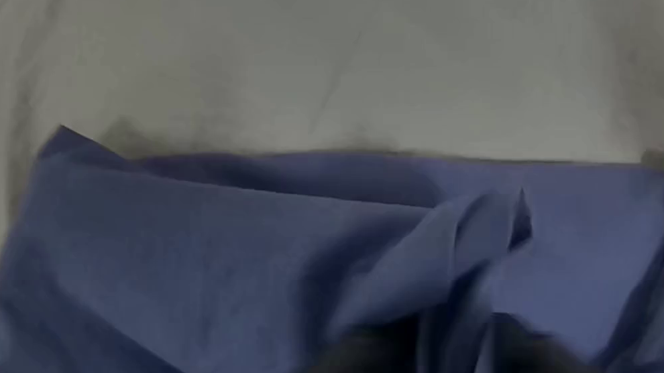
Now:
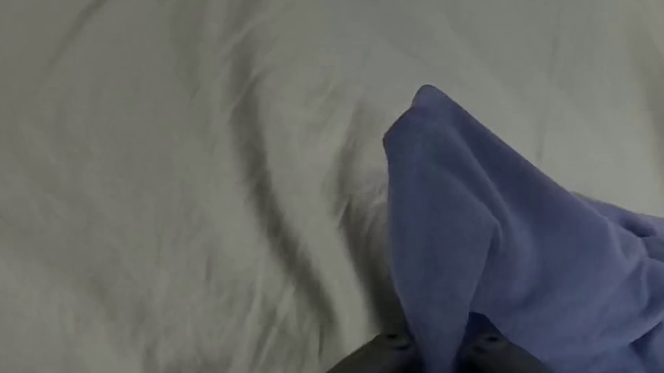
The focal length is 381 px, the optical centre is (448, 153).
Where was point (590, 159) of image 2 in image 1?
[430, 92]
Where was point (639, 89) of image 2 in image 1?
out of view
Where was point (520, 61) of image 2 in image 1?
out of view
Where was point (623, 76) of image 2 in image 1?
out of view
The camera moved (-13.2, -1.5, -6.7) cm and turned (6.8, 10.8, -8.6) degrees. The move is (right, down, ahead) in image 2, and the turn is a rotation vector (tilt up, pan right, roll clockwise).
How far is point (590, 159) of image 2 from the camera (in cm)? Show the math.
Match in image 1: (430, 92)
Lens distortion: too large to triangulate
Estimated depth ≈ 24.0 cm
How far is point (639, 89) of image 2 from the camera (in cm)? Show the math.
Match in image 1: out of view, so can't triangulate
Estimated depth ≈ 33.2 cm
